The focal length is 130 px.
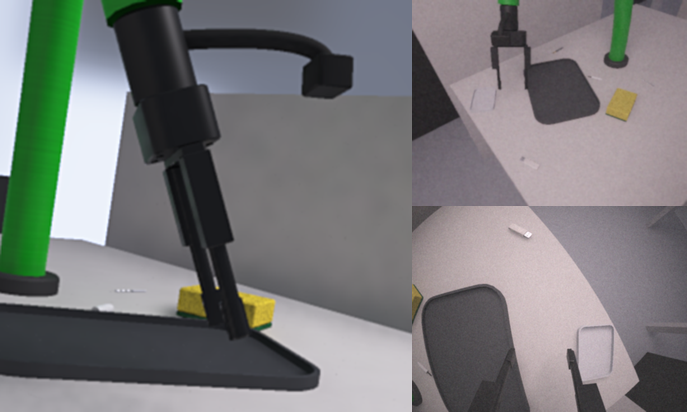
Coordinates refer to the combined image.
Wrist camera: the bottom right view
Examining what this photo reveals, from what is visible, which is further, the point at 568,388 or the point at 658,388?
the point at 658,388

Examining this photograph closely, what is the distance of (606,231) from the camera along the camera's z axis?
4.038ft

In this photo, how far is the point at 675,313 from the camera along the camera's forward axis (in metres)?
1.287

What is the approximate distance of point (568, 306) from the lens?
0.760 ft

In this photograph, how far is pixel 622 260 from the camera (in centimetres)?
122.1

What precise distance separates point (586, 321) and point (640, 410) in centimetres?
46.9

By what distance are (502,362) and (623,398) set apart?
1.844 ft

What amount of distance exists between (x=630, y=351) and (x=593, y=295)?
1280 millimetres

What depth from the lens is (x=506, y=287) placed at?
0.729 feet

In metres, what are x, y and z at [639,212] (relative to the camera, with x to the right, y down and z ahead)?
(1.442, -1.545, 1.364)

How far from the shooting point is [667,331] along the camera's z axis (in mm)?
895

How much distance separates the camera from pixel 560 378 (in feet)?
0.724

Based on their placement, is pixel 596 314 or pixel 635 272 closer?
pixel 596 314

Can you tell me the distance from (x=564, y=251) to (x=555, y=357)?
19.9 centimetres

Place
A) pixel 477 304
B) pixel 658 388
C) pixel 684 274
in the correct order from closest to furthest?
pixel 477 304, pixel 658 388, pixel 684 274

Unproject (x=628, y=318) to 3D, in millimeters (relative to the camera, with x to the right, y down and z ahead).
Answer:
(805, 96, 1176)

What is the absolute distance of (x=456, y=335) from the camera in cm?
20.2
